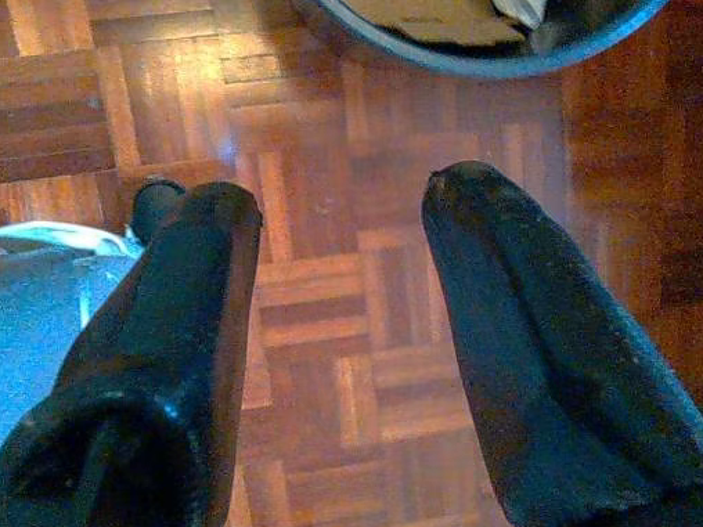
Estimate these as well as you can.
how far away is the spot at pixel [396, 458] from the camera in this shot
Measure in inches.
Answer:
About 29.4 inches from the camera.
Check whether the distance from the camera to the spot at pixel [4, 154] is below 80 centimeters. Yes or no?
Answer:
Yes
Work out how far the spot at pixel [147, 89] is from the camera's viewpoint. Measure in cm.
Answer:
60.1 centimeters.
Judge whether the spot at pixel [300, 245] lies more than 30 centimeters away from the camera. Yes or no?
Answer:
Yes
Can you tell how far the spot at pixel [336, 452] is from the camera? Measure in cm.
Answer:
I'd estimate 73.9 centimeters.
